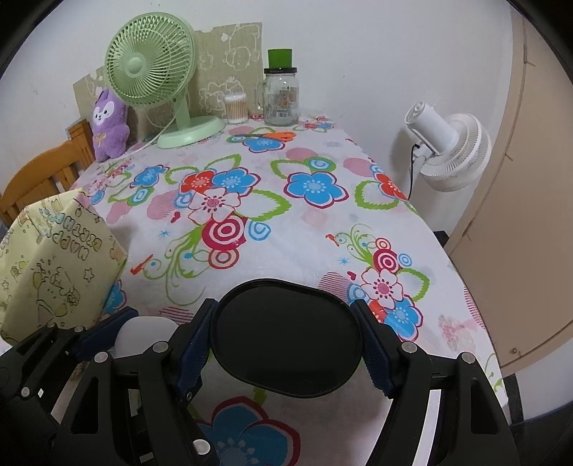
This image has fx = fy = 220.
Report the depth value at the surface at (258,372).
about 0.086m

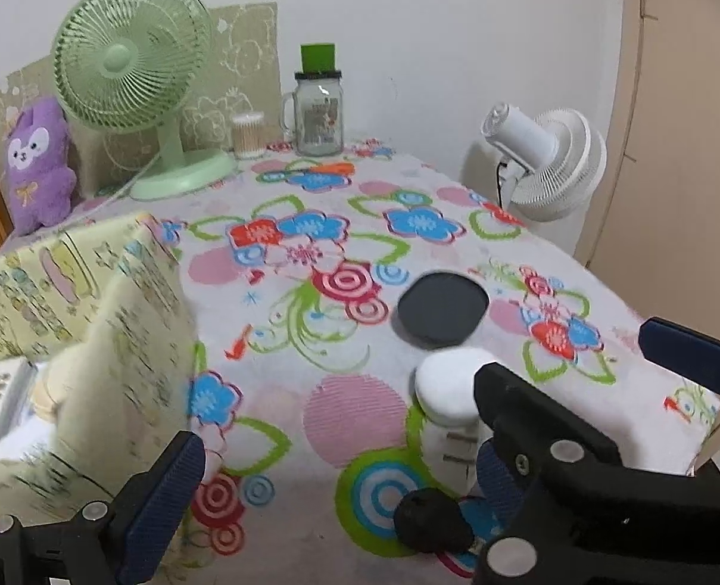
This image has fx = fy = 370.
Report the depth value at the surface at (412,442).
about 0.174m

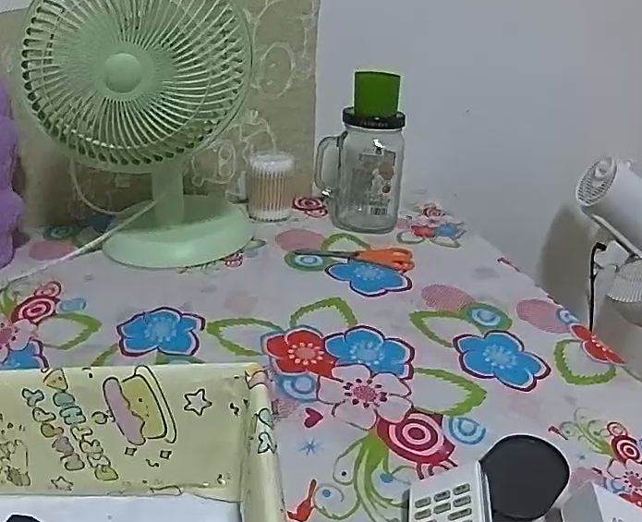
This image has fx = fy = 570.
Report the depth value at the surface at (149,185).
about 0.705m

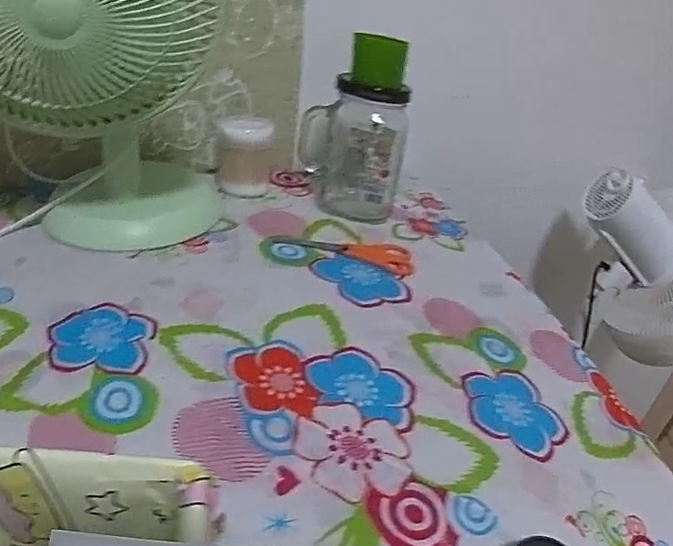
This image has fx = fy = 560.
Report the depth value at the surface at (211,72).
about 0.572m

